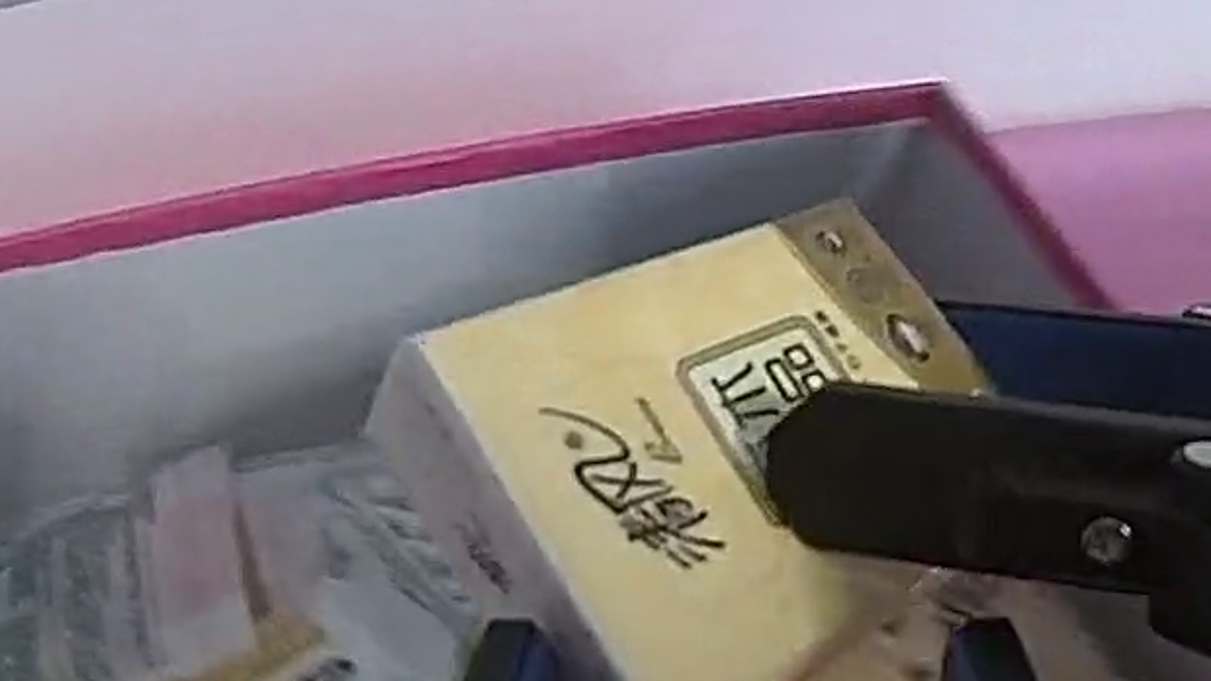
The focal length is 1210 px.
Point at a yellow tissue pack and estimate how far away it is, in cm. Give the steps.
Location: (583, 435)
Edge pixels: (600, 278), (826, 653)
Span in the image = √((826 - 600)² + (653 - 278)²) = 438 px
Actual span ≈ 5.2 cm
Distance = focal length · actual span / span in the image = 1210 · 5.2 / 438 = 14.4 cm
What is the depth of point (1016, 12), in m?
0.350
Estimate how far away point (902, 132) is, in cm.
30.1
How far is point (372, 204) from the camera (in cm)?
25.0
